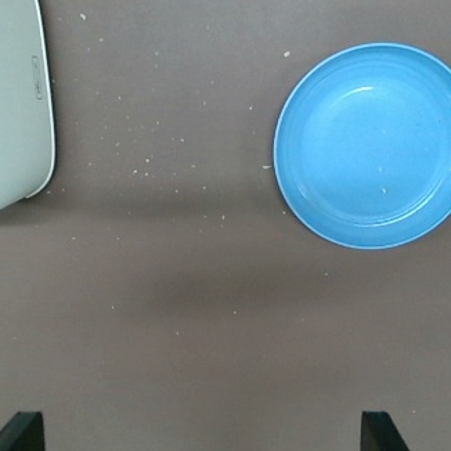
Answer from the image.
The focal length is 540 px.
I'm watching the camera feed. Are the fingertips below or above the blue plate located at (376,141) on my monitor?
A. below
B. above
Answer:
A.
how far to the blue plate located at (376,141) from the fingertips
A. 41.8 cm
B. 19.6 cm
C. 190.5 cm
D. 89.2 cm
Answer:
A.
